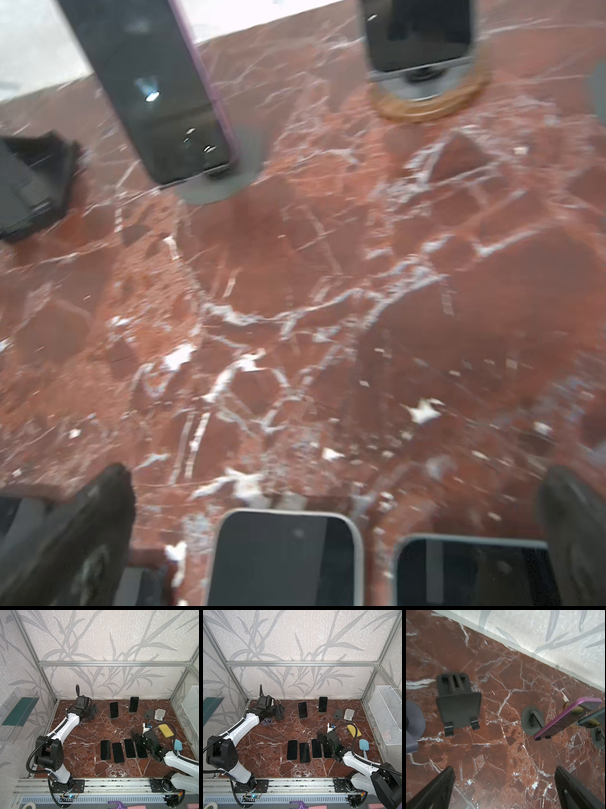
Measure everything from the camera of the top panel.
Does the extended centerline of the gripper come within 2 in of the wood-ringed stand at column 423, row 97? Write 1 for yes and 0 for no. 0
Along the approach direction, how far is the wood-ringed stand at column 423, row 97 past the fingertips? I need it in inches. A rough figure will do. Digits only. 10
